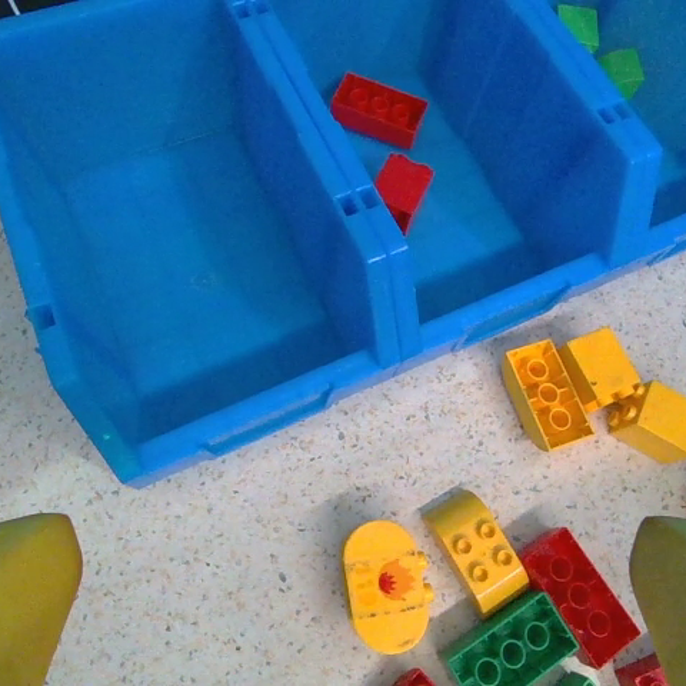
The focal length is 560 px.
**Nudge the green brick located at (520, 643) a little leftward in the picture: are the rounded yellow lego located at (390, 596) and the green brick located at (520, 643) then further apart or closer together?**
Closer together

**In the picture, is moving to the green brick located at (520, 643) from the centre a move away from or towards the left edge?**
Away from

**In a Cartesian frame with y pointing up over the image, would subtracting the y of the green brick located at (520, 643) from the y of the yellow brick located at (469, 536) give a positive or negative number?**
Positive

